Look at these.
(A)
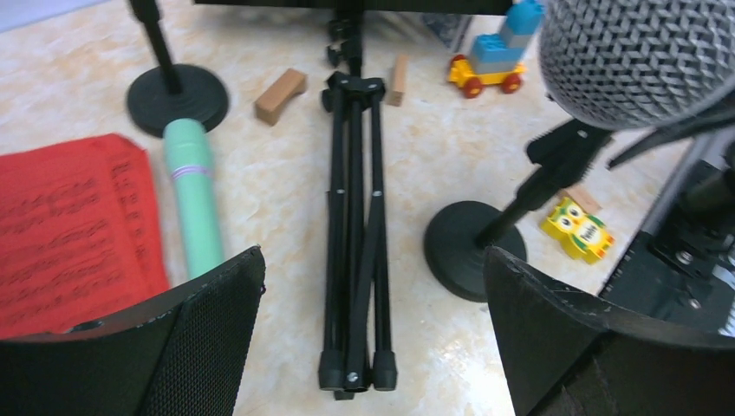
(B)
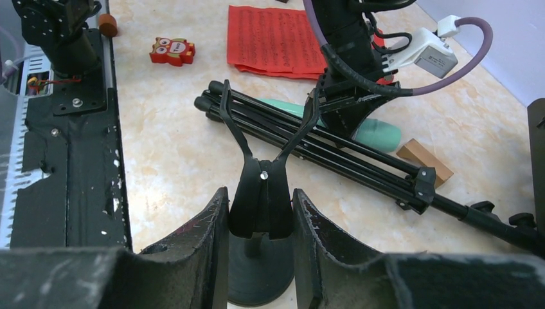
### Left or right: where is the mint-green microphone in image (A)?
Left.

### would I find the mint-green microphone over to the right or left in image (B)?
Right.

